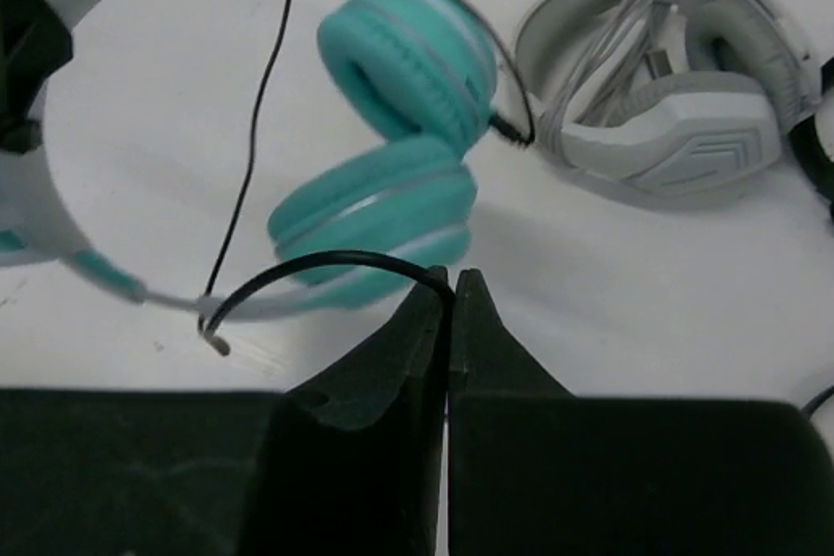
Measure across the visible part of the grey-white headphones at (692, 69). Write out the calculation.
Physical size: about 19.0 cm
Edge pixels: (535, 111), (809, 38)
Size in pixels = sqrt((809 - 535)^2 + (111 - 38)^2) = 284 px
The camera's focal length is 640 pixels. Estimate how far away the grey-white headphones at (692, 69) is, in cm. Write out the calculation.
Distance = focal length * physical size / size in pixels = 640 * 19.0 / 284 = 42.8 cm
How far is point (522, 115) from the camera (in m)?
0.469
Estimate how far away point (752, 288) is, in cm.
45.0
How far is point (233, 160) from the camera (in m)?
0.497
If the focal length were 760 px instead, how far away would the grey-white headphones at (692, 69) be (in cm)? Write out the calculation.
Distance = focal length * physical size / size in pixels = 760 * 19.0 / 284 = 50.8 cm
